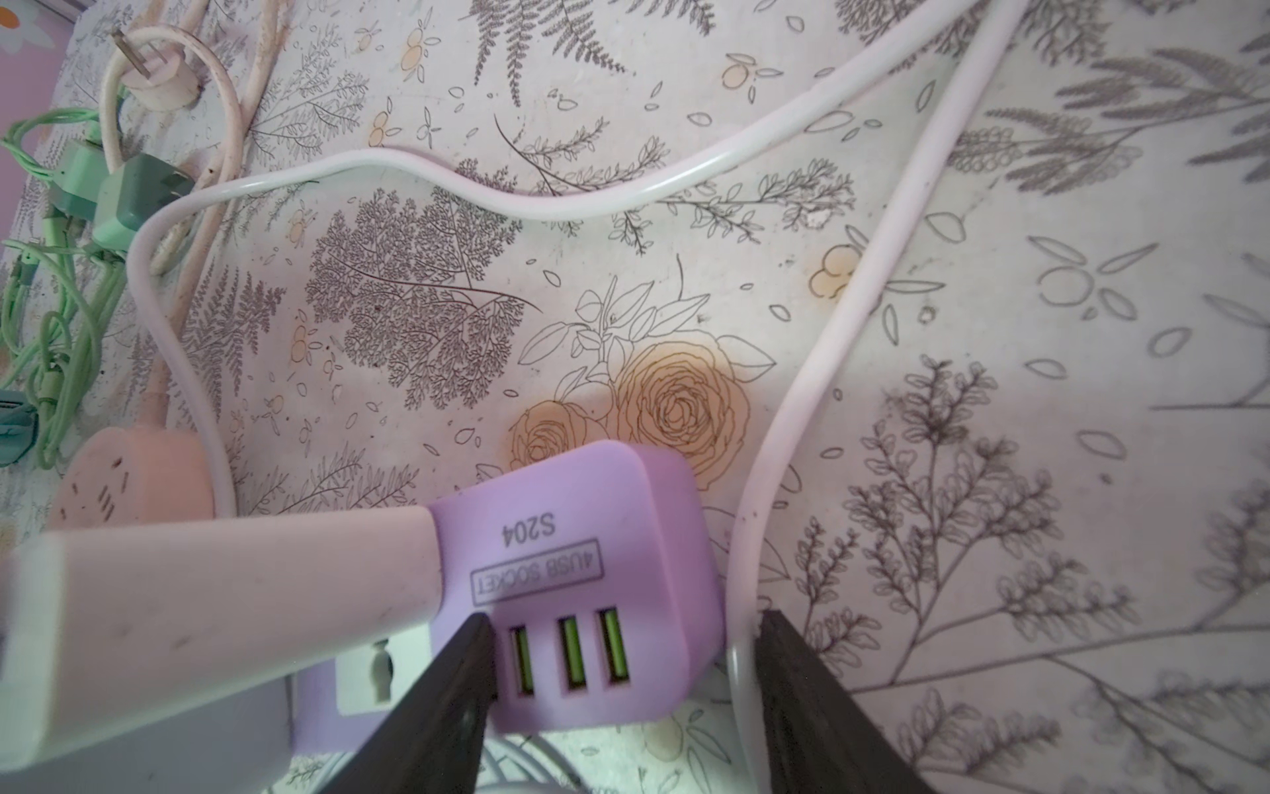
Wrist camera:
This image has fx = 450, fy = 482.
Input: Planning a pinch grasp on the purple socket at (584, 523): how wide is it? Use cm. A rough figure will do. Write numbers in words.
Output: six centimetres
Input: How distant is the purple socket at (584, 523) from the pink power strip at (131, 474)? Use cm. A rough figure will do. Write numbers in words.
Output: twenty-two centimetres
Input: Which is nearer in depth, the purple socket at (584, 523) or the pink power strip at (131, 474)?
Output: the purple socket
